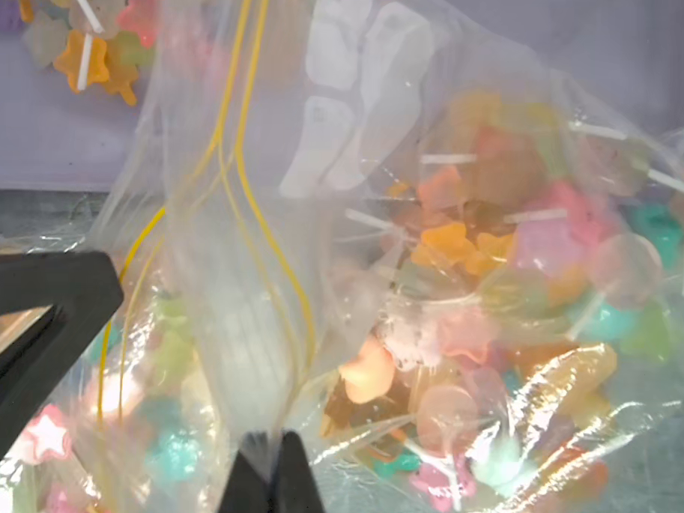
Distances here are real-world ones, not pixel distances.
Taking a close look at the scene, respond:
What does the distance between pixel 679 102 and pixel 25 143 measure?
10.16 inches

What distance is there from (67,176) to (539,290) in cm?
18.8

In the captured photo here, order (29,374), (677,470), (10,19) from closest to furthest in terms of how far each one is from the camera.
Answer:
(29,374) → (10,19) → (677,470)

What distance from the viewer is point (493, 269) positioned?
187 millimetres

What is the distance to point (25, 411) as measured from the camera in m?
0.12

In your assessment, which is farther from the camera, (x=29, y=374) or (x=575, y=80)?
(x=575, y=80)

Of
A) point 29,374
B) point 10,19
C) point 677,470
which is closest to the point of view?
point 29,374

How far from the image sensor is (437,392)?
0.654 feet

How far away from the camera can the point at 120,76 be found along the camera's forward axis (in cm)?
18.3

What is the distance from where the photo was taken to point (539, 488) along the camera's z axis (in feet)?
0.72

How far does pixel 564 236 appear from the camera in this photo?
186 millimetres

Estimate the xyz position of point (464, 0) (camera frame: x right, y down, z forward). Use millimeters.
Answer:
(45, -90, 189)

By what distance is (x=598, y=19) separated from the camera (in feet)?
0.64

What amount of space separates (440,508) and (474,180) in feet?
0.42

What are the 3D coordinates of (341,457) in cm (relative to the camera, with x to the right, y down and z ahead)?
(-0.3, 7.1, 21.0)

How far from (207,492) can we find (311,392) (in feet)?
0.15

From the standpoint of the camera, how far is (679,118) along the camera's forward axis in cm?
20.2

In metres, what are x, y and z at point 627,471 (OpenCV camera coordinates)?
(0.109, 0.076, 0.233)

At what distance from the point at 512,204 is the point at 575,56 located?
0.06 meters

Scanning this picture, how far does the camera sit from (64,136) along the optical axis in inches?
7.65

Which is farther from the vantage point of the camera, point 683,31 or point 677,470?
point 677,470

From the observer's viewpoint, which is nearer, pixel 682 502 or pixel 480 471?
pixel 480 471

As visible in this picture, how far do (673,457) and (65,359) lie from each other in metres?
0.23
